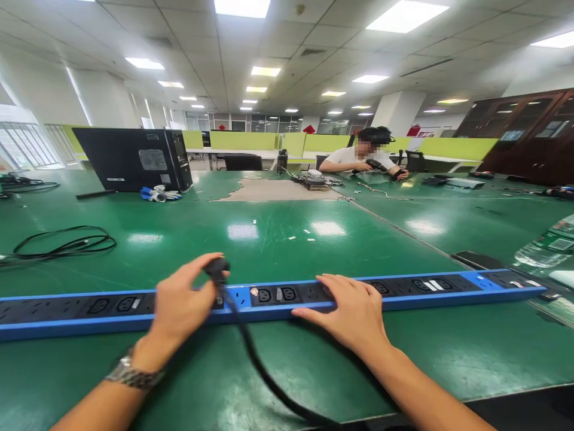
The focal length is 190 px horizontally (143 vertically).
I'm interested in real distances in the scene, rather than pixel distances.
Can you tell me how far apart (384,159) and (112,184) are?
1927 millimetres

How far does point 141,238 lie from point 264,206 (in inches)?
18.81

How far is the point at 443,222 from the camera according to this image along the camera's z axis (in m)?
0.848

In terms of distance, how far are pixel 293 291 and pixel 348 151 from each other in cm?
184.1

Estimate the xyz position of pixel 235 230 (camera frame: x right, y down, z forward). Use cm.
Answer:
(-16.8, 6.3, 58.4)

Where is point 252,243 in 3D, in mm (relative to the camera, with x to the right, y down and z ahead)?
(-101, 107, 523)

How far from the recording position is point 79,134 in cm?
67.0

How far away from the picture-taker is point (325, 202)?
37.18 inches

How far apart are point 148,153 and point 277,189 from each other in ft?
2.190

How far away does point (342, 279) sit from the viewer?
34.6 centimetres

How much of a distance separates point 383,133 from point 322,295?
1776 millimetres

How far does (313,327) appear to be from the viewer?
1.007 ft

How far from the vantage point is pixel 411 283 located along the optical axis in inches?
15.50

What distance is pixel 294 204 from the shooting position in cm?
87.0

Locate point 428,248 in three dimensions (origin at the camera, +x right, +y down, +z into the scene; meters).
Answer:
(0.403, 0.128, 0.619)

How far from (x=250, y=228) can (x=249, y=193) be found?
428 mm

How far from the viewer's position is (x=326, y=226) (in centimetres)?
67.8

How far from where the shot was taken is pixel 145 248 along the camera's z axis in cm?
44.4
